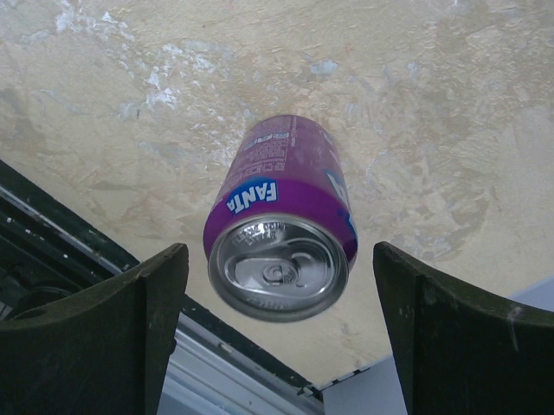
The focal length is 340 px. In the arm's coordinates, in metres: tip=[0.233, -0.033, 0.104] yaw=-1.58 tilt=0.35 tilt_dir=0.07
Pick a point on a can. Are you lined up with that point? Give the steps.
Can: pixel (281, 239)
Where the gripper would land: (280, 248)
Offset right in the picture ≈ 0.002 m
Offset up in the picture ≈ 0.017 m
Picture right, in the arm's axes = (cos(yaw), sin(yaw)) = (cos(-1.58), sin(-1.58)) = (-0.009, -1.000)
Picture up, in the arm's axes = (-sin(yaw), cos(yaw)) = (1.000, -0.009)
Move = offset right · picture right + offset up · picture up = 0.002 · (-0.009, -1.000) + 0.017 · (1.000, -0.009) = (0.017, -0.002) m
Goal = tip + move = (0.233, -0.033) + (0.017, -0.002) = (0.250, -0.035) m
Length of the move = √(0.017² + (-0.002)²) = 0.017 m
Lined up (within 0.02 m)? 0.017 < 0.02, so yes
